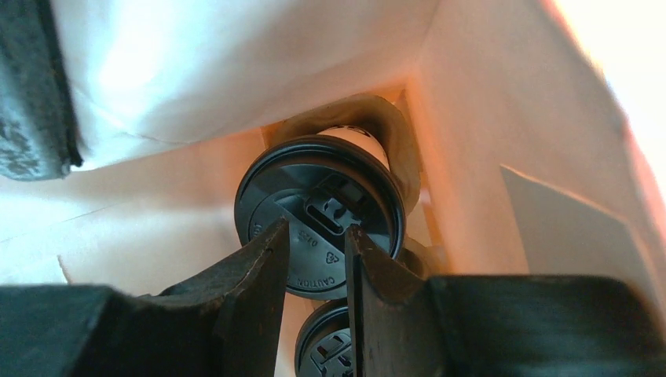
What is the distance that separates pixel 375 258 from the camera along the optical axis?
99mm

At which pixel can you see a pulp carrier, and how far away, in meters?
[393, 133], 0.162 meters

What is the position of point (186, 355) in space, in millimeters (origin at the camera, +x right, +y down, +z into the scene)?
(-23, 28, 55)

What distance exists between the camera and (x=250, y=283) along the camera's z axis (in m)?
0.083

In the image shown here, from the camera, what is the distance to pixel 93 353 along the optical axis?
0.035m

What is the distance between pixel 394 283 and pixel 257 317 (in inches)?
1.53

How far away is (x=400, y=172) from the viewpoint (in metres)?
0.164

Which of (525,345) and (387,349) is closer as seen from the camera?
(525,345)

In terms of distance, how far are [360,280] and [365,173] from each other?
0.048 m

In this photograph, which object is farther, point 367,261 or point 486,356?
point 367,261

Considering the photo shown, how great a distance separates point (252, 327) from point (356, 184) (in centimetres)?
5.8

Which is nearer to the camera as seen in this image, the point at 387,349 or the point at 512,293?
the point at 512,293

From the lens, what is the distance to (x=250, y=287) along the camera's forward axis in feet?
0.270

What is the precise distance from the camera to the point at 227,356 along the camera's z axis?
0.218 ft

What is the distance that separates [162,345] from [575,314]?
5.1 centimetres

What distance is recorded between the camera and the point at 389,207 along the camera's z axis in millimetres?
123

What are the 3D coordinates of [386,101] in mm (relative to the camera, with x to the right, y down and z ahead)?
(27, -41, 162)

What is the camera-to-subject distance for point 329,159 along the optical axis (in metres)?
0.121
